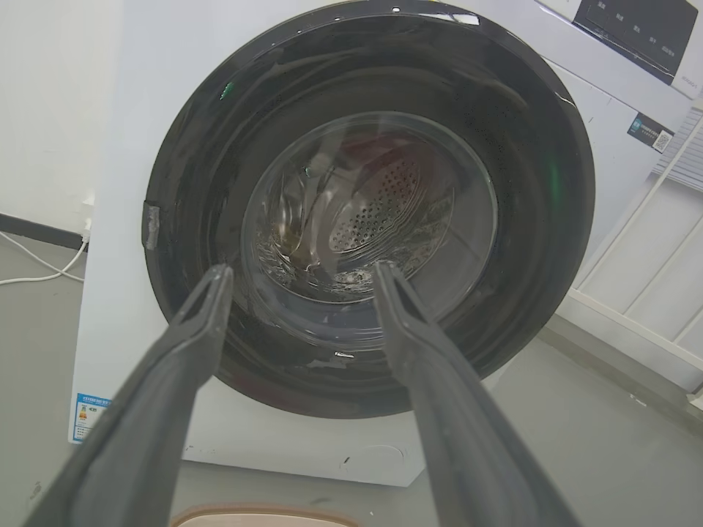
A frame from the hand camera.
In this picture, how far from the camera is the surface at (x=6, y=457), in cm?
46.5 cm
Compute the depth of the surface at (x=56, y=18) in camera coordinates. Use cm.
67.8 cm
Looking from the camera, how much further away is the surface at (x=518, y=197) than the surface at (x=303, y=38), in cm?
12.8 cm
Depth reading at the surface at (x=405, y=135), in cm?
40.7 cm
